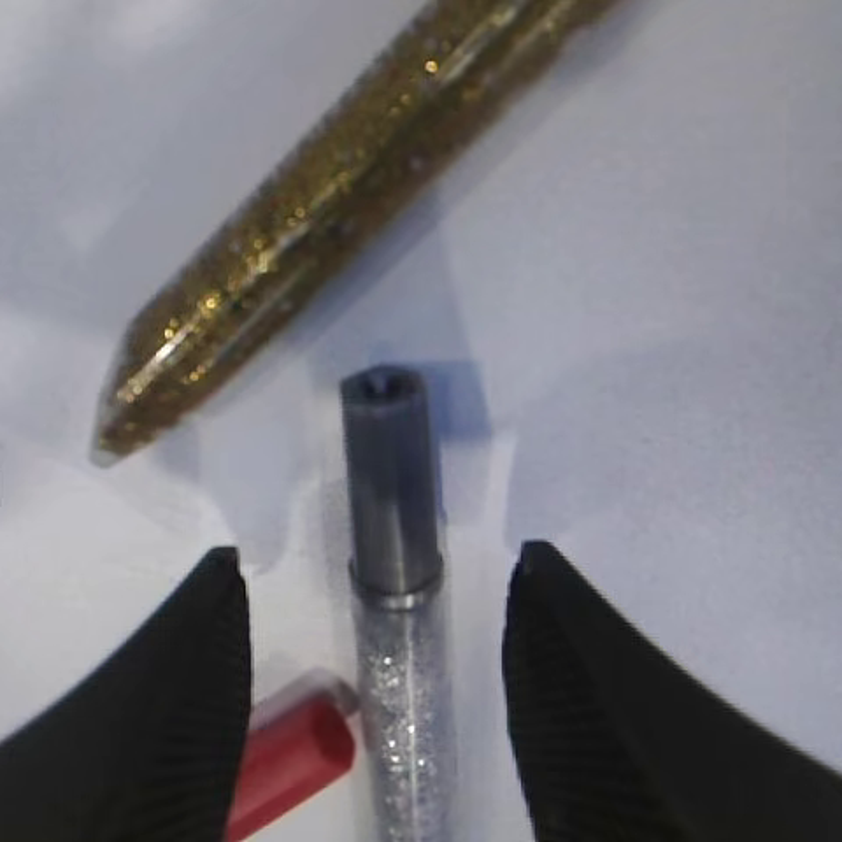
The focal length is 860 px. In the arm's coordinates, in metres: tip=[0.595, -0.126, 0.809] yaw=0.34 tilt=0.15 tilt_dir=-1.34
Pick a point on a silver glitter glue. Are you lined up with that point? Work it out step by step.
Silver glitter glue: at (397, 579)
Spot straight below the gripper: (374, 569)
Error right in the picture ≈ 0.003 m
Error up in the picture ≈ 0.001 m
Picture right, in the arm's axes = (cos(yaw), sin(yaw)) = (cos(0.34), sin(0.34)) = (0.943, 0.333)
Picture up, in the arm's axes = (-sin(yaw), cos(yaw)) = (-0.333, 0.943)
Move = error right × picture right + error up × picture up = 0.003 × (0.943, 0.333) + 0.001 × (-0.333, 0.943) = (0.002, 0.002) m
Goal = tip + move = (0.595, -0.126) + (0.002, 0.002) = (0.597, -0.124) m
Length of the move = √(0.002² + 0.002²) = 0.003 m
Lined up (within 0.02 m)? 0.003 < 0.02, so yes
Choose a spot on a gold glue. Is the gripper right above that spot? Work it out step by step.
Gold glue: at (325, 195)
Spot straight below the gripper: (374, 569)
Error right in the picture ≈ -0.005 m
Error up in the picture ≈ 0.054 m
Picture right, in the arm's axes = (cos(yaw), sin(yaw)) = (cos(0.34), sin(0.34)) = (0.943, 0.333)
Picture up, in the arm's axes = (-sin(yaw), cos(yaw)) = (-0.333, 0.943)
Move = error right × picture right + error up × picture up = -0.005 × (0.943, 0.333) + 0.054 × (-0.333, 0.943) = (-0.023, 0.049) m
Goal = tip + move = (0.595, -0.126) + (-0.023, 0.049) = (0.572, -0.077) m
Length of the move = √((-0.023)² + 0.049²) = 0.054 m
Lined up (within 0.02 m)? 0.054 ≥ 0.02, so no
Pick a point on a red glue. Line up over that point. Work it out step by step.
Red glue: at (286, 762)
Spot straight below the gripper: (374, 569)
Error right in the picture ≈ -0.013 m
Error up in the picture ≈ -0.040 m
Picture right, in the arm's axes = (cos(yaw), sin(yaw)) = (cos(0.34), sin(0.34)) = (0.943, 0.333)
Picture up, in the arm's axes = (-sin(yaw), cos(yaw)) = (-0.333, 0.943)
Move = error right × picture right + error up × picture up = -0.013 × (0.943, 0.333) + (-0.040) × (-0.333, 0.943) = (0.001, -0.042) m
Goal = tip + move = (0.595, -0.126) + (0.001, -0.042) = (0.596, -0.168) m
Length of the move = √(0.001² + (-0.042)²) = 0.042 m
Lined up to begin with (within 0.02 m)? 0.042 ≥ 0.02, so no
